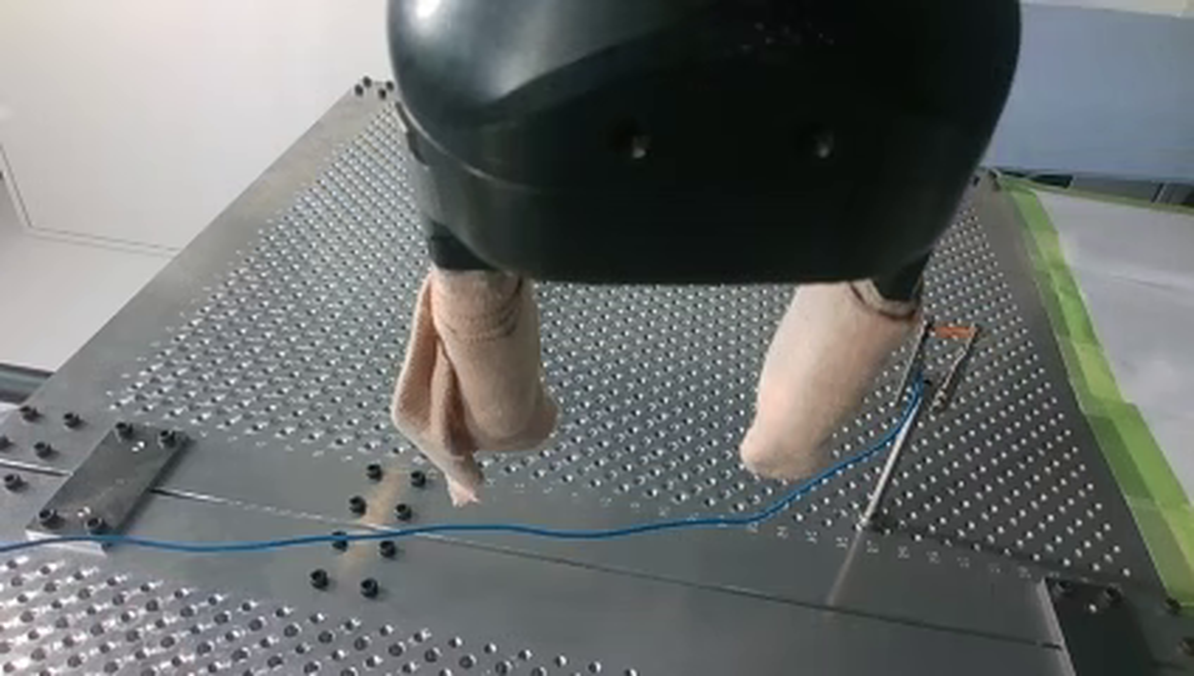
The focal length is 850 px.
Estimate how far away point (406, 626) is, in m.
0.488
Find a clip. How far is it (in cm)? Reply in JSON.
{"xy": [961, 356], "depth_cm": 49.9}
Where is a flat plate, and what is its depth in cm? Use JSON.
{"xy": [105, 477], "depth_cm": 54.7}
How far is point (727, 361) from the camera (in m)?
0.715
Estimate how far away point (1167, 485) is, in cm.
64.6
